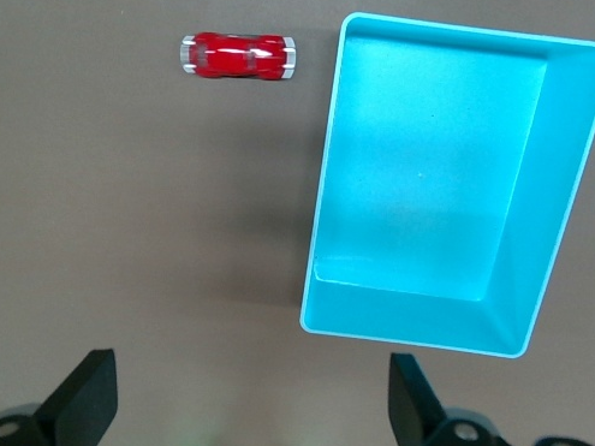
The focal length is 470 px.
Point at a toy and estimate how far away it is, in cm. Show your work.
Pixel: (238, 59)
Endpoints: (180, 54), (294, 58)
Apparent span = sqrt((294 - 180)^2 + (58 - 54)^2) = 114 px
Real span ≈ 11.6 cm
Distance from the camera = focal length * real span / apparent span = 470 * 11.6 / 114 = 47.8 cm
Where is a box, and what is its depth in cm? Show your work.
Pixel: (569, 182)
Endpoints: (322, 169), (571, 203)
Apparent span = sqrt((571 - 322)^2 + (203 - 169)^2) = 251 px
Real span ≈ 25.5 cm
Distance from the camera = focal length * real span / apparent span = 470 * 25.5 / 251 = 47.7 cm
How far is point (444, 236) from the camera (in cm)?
56.0
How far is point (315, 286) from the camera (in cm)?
57.3
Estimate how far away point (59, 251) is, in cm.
59.4
